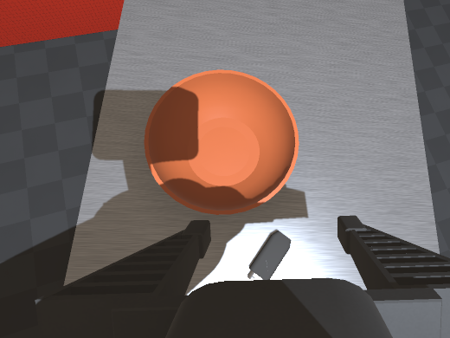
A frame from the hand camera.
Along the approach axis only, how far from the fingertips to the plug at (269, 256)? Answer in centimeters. About 9.2 centimeters
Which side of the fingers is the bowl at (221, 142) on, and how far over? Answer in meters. Left by 0.046 meters
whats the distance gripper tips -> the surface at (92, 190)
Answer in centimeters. About 18.1 centimeters
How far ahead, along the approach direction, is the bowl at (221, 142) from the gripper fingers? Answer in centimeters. About 13.3 centimeters
